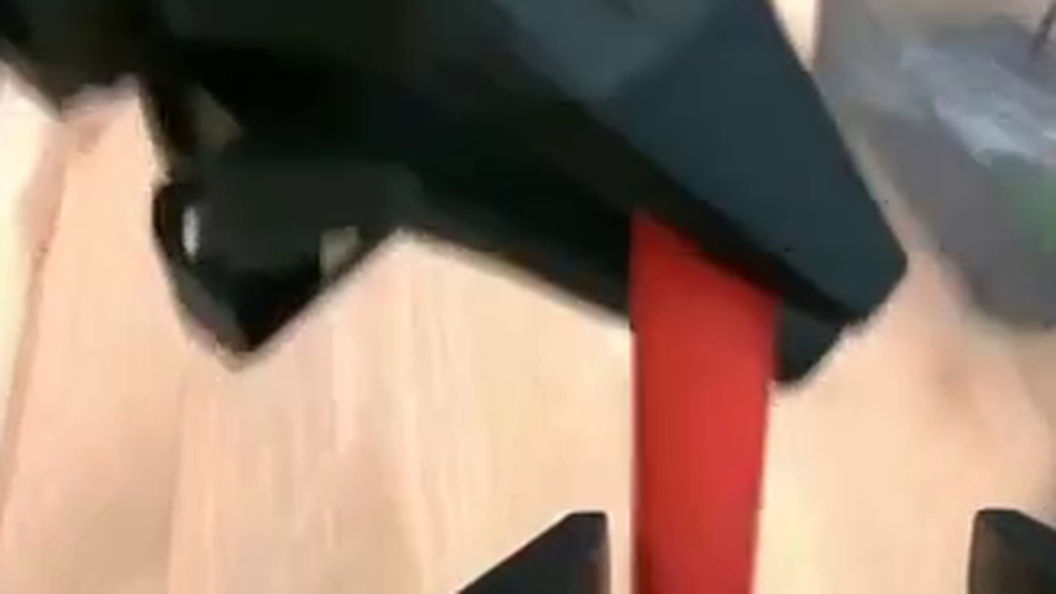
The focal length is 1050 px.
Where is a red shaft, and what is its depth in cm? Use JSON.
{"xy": [699, 434], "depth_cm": 10.8}
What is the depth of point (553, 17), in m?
0.10
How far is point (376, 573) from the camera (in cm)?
30.5
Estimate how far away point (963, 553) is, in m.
0.33
